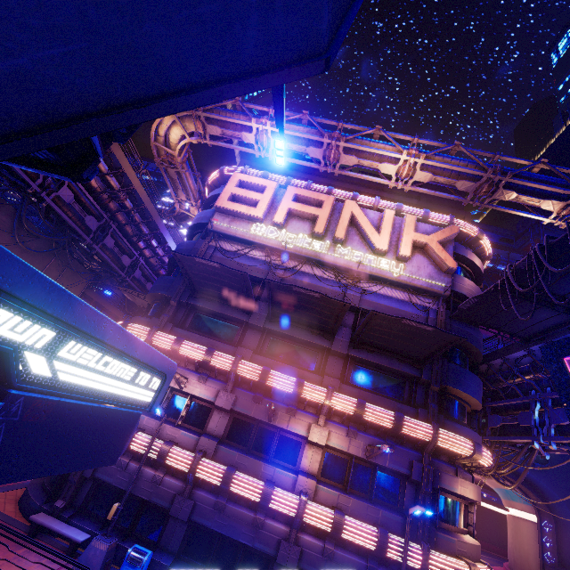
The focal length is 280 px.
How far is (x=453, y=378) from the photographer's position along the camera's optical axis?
15438 mm

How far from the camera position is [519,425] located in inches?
672

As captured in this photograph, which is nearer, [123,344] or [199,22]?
[199,22]

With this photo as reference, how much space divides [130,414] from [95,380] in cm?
116

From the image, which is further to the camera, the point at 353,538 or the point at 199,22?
the point at 353,538

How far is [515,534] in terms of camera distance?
38.5 meters

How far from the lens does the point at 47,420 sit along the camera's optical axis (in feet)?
9.28

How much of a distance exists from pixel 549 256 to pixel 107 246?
2639 cm

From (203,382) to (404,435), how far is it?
10.4 meters

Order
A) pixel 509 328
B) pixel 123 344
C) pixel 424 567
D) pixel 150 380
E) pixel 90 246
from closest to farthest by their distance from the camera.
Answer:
pixel 123 344 → pixel 150 380 → pixel 424 567 → pixel 509 328 → pixel 90 246

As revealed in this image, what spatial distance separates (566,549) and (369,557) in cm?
3549

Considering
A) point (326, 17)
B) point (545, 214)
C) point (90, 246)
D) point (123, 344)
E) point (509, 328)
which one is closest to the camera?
point (326, 17)

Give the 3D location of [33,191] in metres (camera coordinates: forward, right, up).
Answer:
(16.86, -14.88, 5.51)

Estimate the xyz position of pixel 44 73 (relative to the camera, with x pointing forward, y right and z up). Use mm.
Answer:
(2391, -2021, 1774)

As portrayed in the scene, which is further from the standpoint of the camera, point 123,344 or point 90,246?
point 90,246

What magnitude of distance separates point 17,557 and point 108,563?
3056mm

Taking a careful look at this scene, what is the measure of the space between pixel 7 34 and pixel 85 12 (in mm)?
582

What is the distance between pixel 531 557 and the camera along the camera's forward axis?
34.3m

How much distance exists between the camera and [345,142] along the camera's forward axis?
18312 mm

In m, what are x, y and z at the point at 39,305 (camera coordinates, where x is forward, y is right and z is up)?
(2.42, -2.09, -0.18)

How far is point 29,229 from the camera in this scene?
17.1 meters

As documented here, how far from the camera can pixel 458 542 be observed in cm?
1242

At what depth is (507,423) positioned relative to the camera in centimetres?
1761
